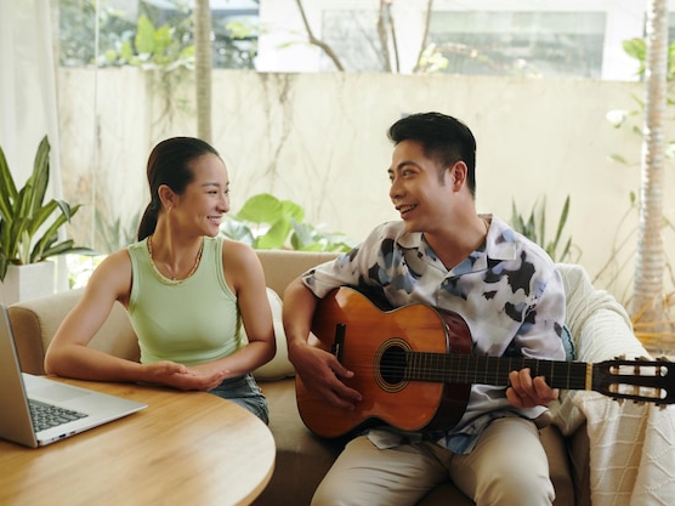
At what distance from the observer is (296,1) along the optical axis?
5432 mm

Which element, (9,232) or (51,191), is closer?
(9,232)

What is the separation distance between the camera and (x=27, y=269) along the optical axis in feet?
11.8

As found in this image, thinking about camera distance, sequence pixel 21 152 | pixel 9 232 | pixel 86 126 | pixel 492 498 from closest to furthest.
1. pixel 492 498
2. pixel 9 232
3. pixel 21 152
4. pixel 86 126

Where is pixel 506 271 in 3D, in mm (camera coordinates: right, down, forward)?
(429, 46, 2027)

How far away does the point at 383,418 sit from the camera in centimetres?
196

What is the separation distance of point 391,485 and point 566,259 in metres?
3.40

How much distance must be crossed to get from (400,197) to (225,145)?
11.5ft

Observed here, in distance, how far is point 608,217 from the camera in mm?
4906

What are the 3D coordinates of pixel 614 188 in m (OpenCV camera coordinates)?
(1.70, -0.39, 4.88)

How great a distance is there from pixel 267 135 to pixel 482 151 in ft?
4.67

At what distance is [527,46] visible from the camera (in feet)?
17.0

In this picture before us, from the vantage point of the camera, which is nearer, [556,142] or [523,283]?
[523,283]

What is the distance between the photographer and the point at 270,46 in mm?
5569

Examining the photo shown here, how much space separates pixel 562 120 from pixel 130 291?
363 centimetres

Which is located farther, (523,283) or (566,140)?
(566,140)

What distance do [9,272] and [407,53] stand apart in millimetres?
2972

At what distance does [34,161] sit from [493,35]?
297 centimetres

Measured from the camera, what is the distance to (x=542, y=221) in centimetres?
486

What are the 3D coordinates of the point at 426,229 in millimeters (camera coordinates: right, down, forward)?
(232, -60, 2078)

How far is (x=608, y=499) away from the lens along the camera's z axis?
185 centimetres

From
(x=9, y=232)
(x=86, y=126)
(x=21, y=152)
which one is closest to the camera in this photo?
(x=9, y=232)

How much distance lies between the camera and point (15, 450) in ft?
4.59
